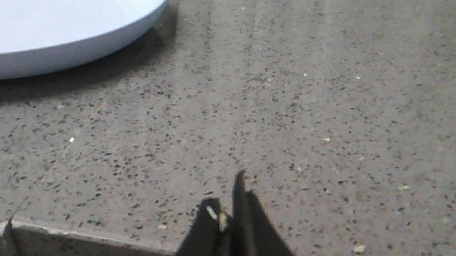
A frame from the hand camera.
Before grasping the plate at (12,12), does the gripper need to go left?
yes
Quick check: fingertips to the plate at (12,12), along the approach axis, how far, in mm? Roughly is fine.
around 269 mm
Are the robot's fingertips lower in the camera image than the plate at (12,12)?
yes
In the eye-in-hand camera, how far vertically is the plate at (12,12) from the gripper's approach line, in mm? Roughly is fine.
11 mm up
